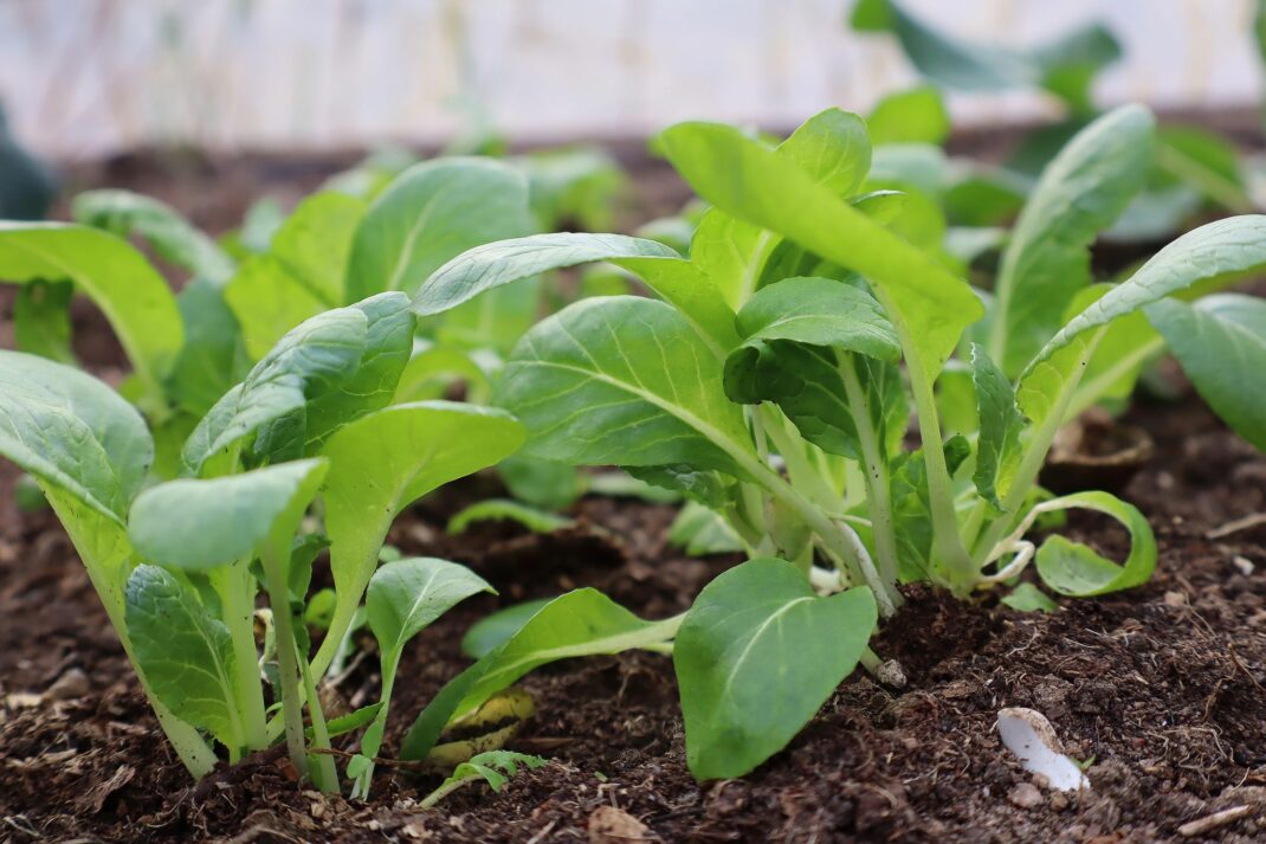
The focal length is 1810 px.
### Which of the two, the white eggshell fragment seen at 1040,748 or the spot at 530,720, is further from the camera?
spot at 530,720

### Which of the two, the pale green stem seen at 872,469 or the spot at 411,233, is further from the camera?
spot at 411,233

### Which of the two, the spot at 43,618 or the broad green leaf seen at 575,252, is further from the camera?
spot at 43,618

